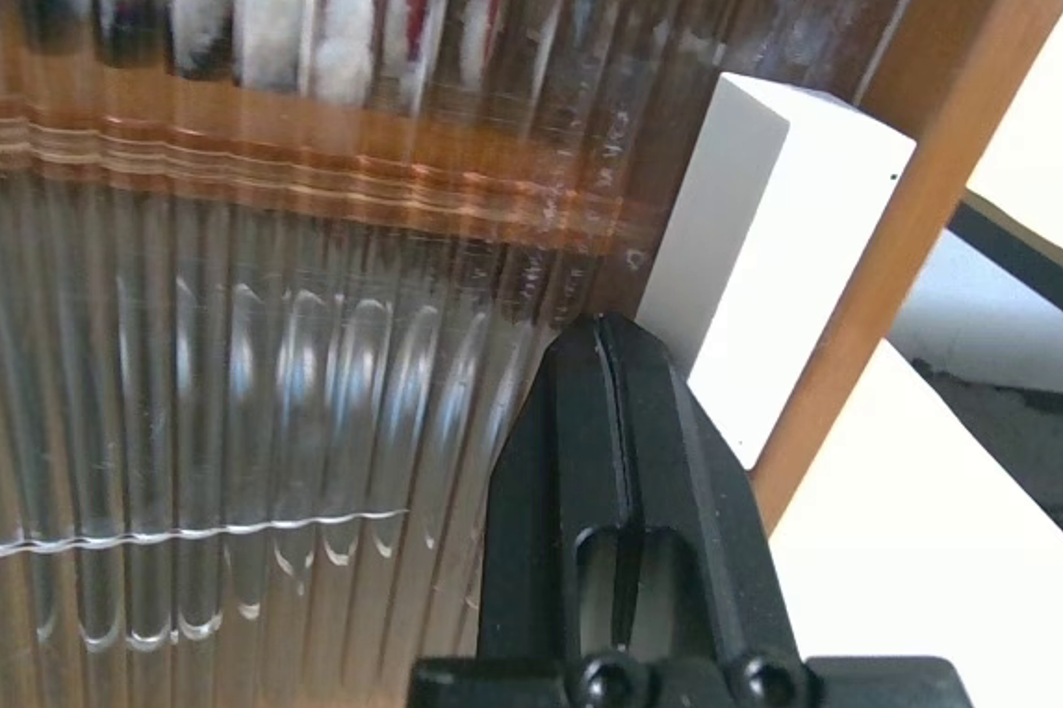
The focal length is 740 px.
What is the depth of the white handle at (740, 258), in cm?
9.2
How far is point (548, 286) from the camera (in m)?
0.106
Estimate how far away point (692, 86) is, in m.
0.091
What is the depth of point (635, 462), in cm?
7.3
